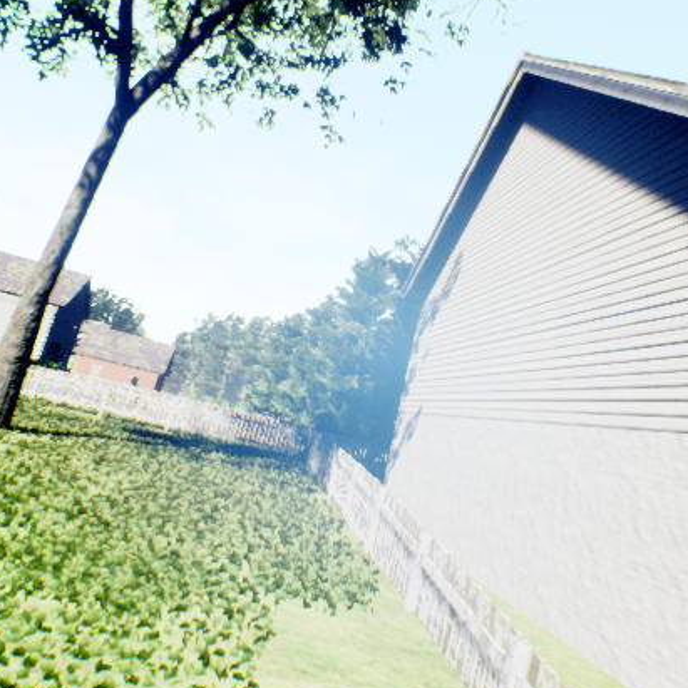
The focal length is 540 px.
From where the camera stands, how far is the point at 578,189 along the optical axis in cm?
869

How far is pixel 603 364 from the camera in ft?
23.2

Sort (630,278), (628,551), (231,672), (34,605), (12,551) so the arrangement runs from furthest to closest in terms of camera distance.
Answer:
(630,278)
(628,551)
(12,551)
(34,605)
(231,672)

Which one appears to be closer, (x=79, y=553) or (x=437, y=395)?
(x=79, y=553)

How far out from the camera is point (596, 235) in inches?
310

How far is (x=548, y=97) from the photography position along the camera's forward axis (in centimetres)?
1067

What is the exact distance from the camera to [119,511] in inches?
302

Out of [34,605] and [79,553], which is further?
[79,553]

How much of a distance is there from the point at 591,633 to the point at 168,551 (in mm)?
4895

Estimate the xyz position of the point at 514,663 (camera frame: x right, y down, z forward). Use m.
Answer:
(1.22, 2.24, 3.89)

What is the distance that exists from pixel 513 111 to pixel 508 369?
627cm

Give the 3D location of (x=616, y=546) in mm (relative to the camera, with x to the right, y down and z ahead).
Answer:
(3119, 2284, 6123)

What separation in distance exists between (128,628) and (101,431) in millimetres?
13752

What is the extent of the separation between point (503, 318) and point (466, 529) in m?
3.91

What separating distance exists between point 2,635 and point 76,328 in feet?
209

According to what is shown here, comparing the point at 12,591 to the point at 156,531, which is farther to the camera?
the point at 156,531

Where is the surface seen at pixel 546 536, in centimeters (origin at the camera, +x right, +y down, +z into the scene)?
(279, 261, 739)

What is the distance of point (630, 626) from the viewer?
570cm

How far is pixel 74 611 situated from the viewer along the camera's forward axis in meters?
4.68

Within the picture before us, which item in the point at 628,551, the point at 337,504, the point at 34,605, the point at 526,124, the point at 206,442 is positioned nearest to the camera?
the point at 34,605

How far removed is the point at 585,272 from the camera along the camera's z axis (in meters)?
7.96

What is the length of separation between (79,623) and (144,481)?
20.1 ft

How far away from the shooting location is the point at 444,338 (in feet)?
42.5
